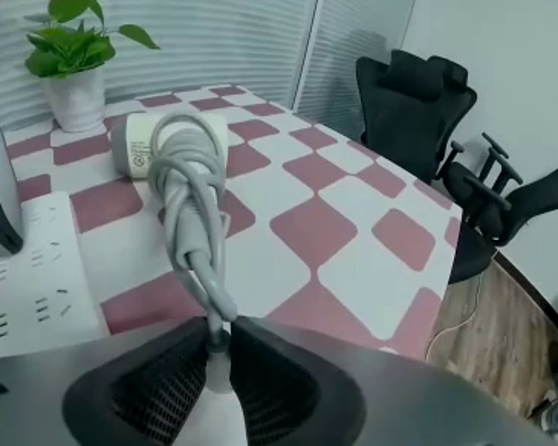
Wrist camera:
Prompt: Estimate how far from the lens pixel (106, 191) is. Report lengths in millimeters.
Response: Roughly 195 millimeters.

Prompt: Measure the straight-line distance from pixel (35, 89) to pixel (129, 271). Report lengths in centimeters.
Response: The distance is about 46.5 centimeters.

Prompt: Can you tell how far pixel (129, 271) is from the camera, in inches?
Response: Roughly 5.9 inches from the viewpoint.

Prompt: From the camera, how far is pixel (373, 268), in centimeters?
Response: Around 22.0 centimeters.

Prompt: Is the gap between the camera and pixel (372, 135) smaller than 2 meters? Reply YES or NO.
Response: YES

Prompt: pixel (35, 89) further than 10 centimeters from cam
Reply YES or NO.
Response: YES

